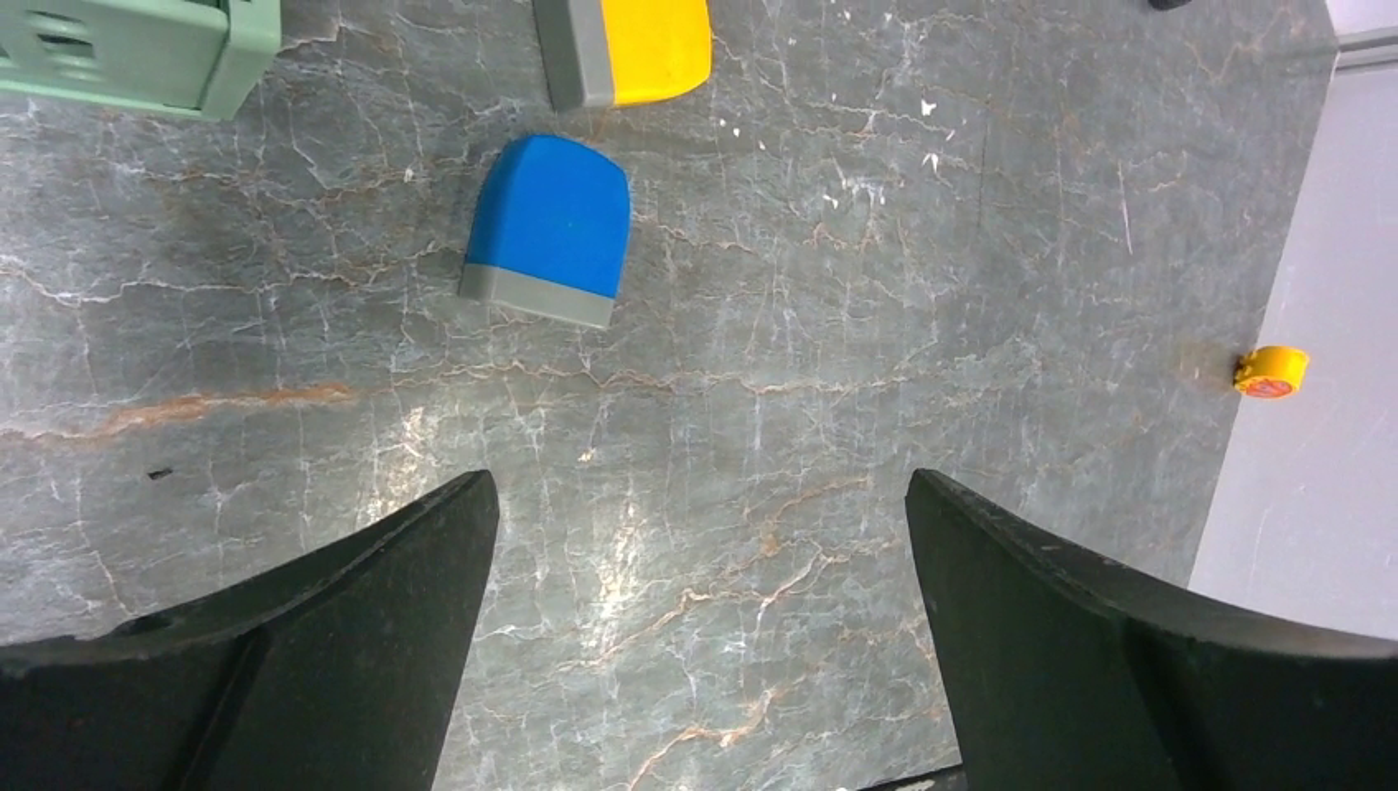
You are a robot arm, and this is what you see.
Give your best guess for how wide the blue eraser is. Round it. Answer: 2 inches.
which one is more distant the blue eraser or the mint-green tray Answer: The blue eraser.
